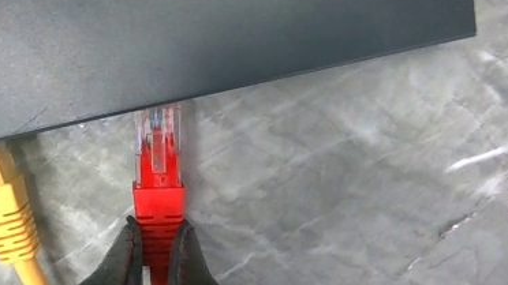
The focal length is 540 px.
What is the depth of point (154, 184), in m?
0.138
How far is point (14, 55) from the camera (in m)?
0.117
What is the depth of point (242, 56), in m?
0.114
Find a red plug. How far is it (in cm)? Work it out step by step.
Position in the image: (160, 195)
Edge pixels: (137, 220), (182, 220)
Size in pixels = 182 - 137 = 45 px
Real size ~ 1.2 cm
Depth = focal length * real size / size in pixels = 540 * 1.2 / 45 = 14.4 cm
